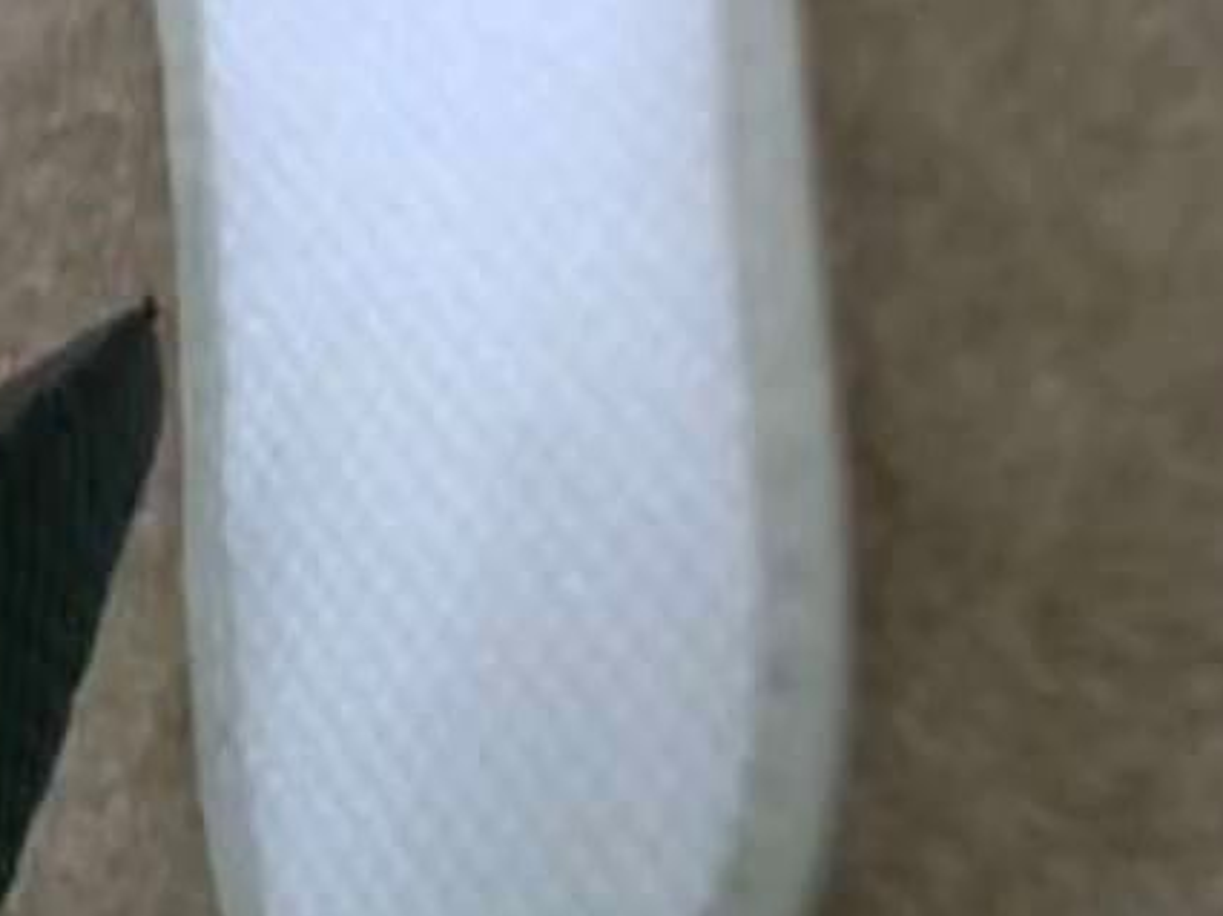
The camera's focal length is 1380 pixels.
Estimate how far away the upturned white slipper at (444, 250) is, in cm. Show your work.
True span ≈ 8.2 cm
Endpoints: (176, 272), (820, 220)
Span in pixels = sqrt((820 - 176)^2 + (272 - 220)^2) = 646 px
Depth = focal length * true span / span in pixels = 1380 * 8.2 / 646 = 17.5 cm
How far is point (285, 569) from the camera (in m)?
0.158
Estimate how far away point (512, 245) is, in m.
0.160
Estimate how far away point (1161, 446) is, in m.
0.160
